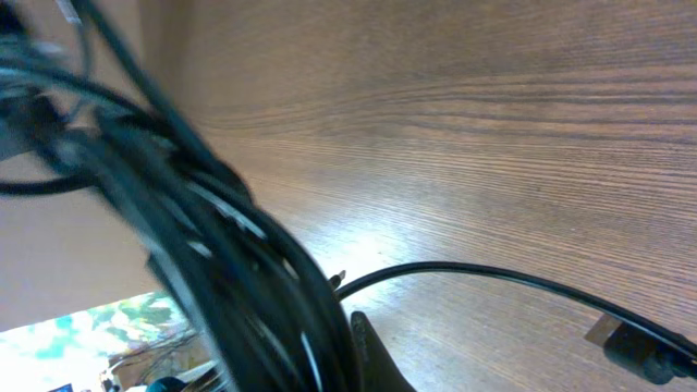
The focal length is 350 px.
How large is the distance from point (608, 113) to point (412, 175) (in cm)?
13.7

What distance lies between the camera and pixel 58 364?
2.085 m

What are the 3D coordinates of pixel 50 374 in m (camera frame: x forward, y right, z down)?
(2.057, -1.730, 1.048)

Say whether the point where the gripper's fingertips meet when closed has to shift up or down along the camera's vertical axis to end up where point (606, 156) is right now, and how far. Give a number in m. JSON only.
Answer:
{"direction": "up", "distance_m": 0.056}

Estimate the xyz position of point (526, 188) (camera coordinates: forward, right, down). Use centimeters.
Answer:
(22.5, 11.6, -0.4)

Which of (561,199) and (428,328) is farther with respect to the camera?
(428,328)

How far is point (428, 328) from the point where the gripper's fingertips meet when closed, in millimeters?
230

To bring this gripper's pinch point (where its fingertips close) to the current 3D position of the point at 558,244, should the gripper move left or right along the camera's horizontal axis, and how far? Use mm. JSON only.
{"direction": "right", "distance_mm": 131}

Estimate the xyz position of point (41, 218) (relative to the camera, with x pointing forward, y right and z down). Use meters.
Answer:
(0.720, -0.625, 0.047)

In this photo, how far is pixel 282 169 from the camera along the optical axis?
0.433m

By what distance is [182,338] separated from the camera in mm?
2432

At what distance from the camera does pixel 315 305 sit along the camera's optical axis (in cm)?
7.6

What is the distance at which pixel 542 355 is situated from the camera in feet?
0.757

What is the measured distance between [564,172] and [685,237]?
0.203 ft

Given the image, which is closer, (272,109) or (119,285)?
(272,109)

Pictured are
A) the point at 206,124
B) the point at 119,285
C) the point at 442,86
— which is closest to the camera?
the point at 442,86

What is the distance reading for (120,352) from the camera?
7.426 ft

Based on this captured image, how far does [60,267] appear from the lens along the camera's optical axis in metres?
0.750

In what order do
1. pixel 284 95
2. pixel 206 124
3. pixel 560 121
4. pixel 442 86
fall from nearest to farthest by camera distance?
pixel 560 121, pixel 442 86, pixel 284 95, pixel 206 124

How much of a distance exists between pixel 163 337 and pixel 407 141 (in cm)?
275.7

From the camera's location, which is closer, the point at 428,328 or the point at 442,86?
the point at 442,86

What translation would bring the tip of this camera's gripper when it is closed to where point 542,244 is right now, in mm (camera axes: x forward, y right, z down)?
(127, 125, -4)

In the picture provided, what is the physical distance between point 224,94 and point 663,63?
0.492 metres

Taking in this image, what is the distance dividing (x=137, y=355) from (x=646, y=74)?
109.55 inches

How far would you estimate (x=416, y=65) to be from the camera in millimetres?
273

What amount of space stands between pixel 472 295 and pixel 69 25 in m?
0.878

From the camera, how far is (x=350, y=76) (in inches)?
12.91
